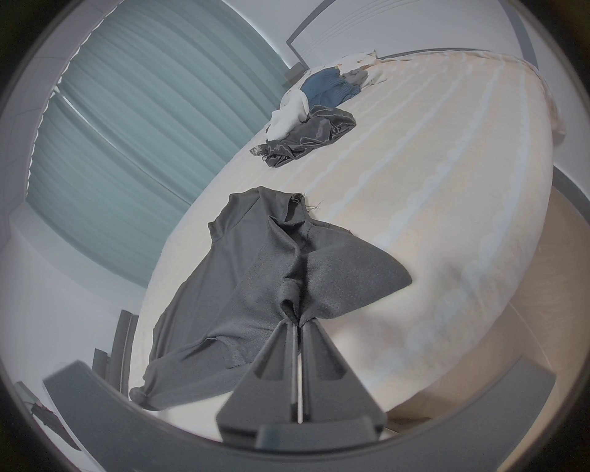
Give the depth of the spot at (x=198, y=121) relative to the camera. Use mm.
1126 millimeters.

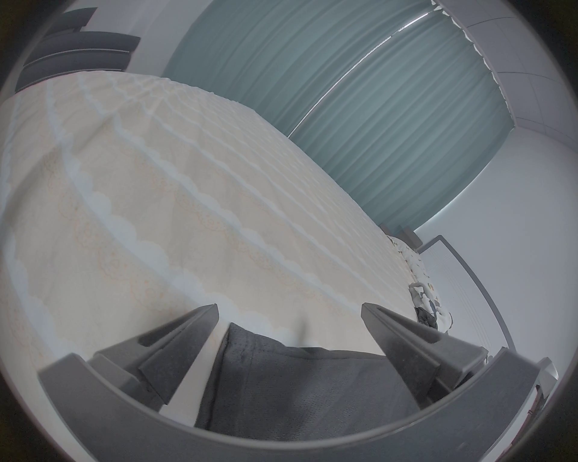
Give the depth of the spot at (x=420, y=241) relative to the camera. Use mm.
1368 millimeters.

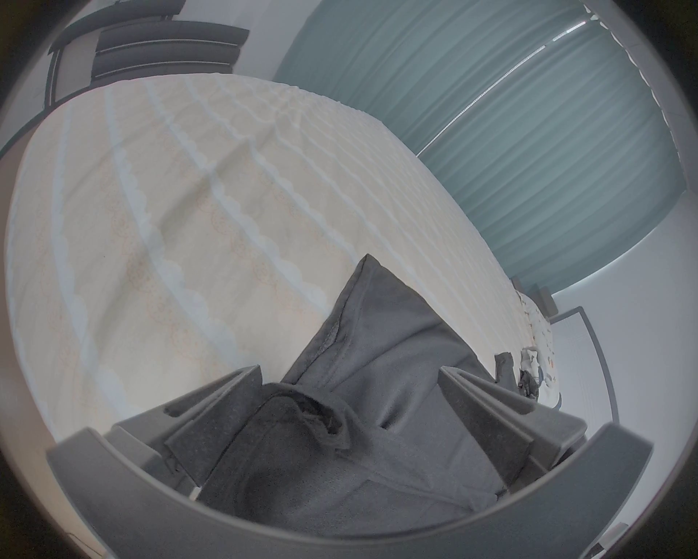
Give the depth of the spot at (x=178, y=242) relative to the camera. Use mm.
112 millimeters.

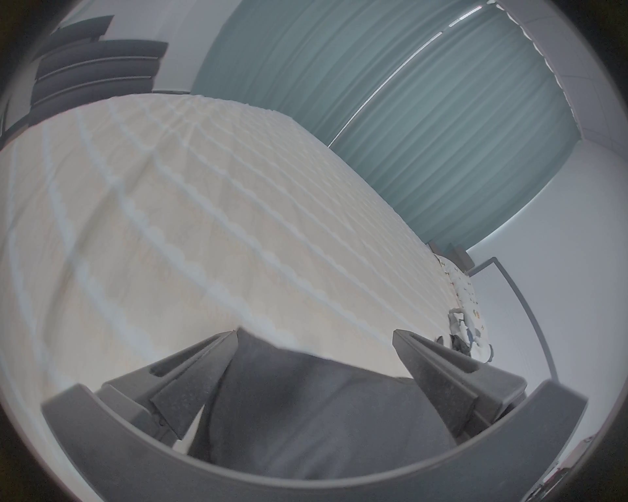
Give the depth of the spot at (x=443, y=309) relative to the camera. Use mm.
593 millimeters.

